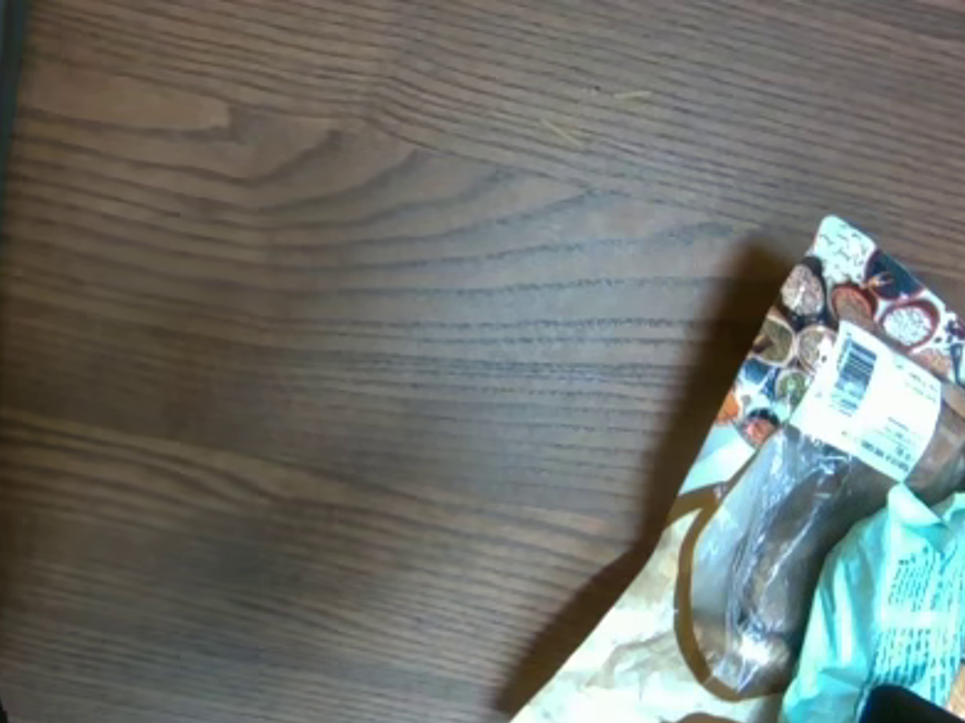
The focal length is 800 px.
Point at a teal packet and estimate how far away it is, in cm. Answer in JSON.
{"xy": [902, 568], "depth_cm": 26.2}
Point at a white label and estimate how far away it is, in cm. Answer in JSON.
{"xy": [869, 405], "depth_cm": 26.8}
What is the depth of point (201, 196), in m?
0.288
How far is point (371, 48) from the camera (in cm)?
28.4
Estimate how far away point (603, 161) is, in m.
0.293
